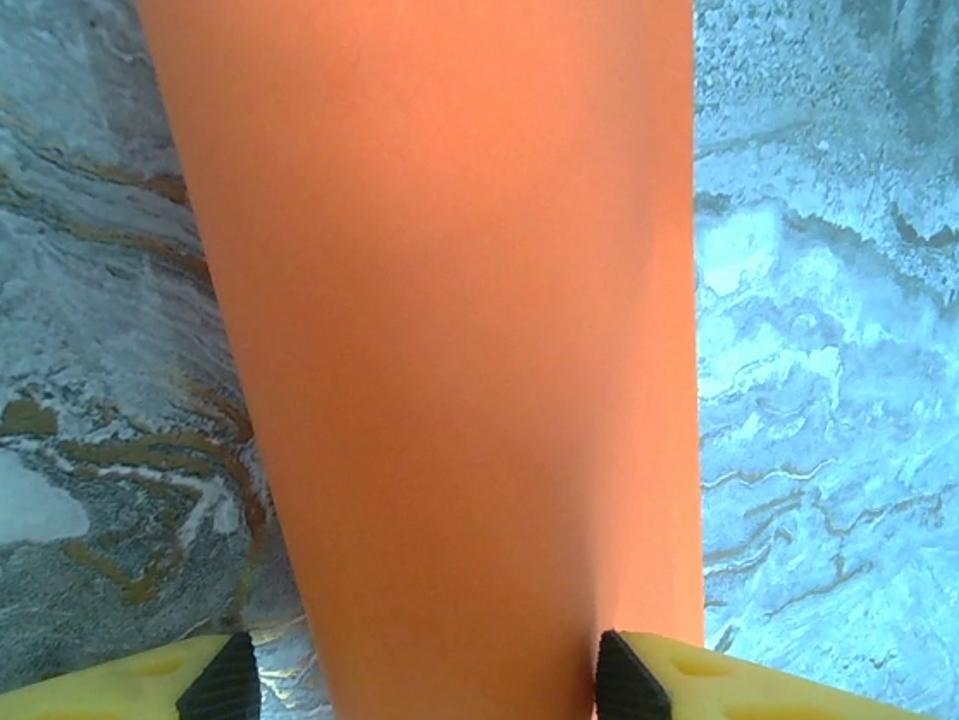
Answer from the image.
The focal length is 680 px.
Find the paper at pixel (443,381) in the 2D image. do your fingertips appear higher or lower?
In the 2D image, the fingertips appear lower than the paper at pixel (443,381).
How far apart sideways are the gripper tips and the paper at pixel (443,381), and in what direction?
Around 0.2 centimetres right.
